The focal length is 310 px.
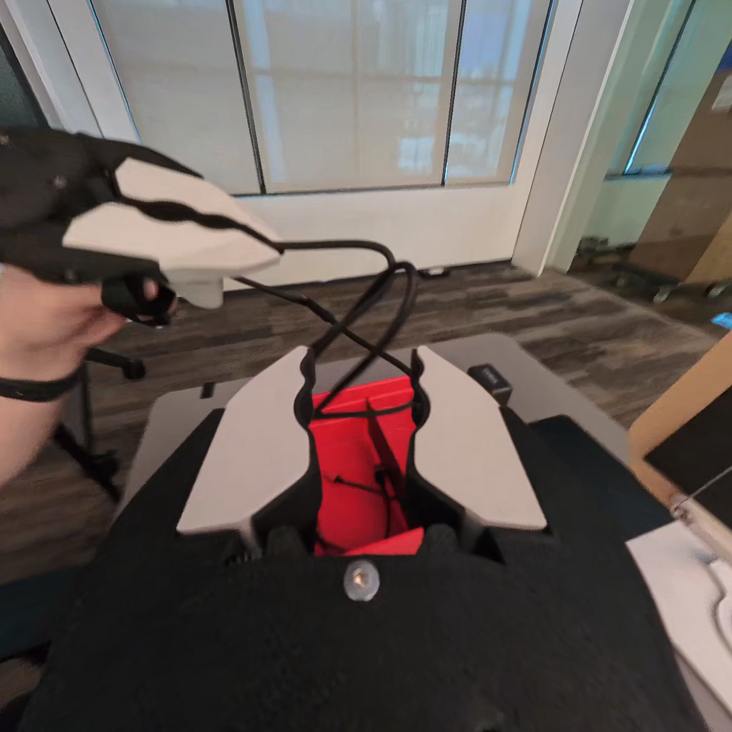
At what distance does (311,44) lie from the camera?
6.584 ft

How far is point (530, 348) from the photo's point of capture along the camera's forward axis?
6.543 feet

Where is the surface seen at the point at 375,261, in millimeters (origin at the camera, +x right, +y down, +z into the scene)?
(87, -979, 2872)

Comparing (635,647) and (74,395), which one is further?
(74,395)

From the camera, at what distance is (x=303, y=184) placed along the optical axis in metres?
2.430

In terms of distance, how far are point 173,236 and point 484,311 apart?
2.528 metres

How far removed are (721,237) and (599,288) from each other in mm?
763

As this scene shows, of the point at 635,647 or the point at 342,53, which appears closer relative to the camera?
the point at 635,647

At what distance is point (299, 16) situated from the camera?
1.922 metres

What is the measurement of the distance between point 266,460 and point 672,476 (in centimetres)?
36.1

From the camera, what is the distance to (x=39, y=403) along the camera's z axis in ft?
0.791

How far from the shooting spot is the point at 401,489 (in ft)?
1.227

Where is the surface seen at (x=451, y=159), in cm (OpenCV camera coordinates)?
(73.9, -179.0, 266.2)

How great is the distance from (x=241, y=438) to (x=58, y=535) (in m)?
1.546

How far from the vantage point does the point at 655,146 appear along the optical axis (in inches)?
125.23

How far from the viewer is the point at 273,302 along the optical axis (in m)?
2.569

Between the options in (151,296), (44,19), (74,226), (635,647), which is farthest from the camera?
(44,19)
